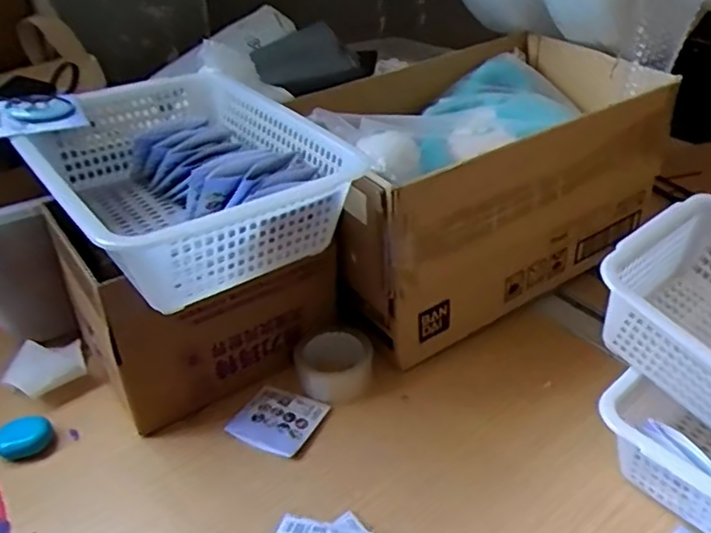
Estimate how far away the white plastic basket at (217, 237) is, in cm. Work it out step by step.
Opposite edges: (11, 139), (365, 170)
Real size ≈ 33.1 cm
Apparent size = √((365 − 11)² + (170 − 139)²) = 355 px
Focal length ≈ 620 px
Distance = focal length × real size / apparent size = 620 × 33.1 / 355 = 57.8 cm
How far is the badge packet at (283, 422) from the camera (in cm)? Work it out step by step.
Opposite edges: (224, 430), (330, 407)
Real size ≈ 12.3 cm
Apparent size = √((330 − 224)² + (430 − 407)²) = 108 px
Distance = focal length × real size / apparent size = 620 × 12.3 / 108 = 70.6 cm
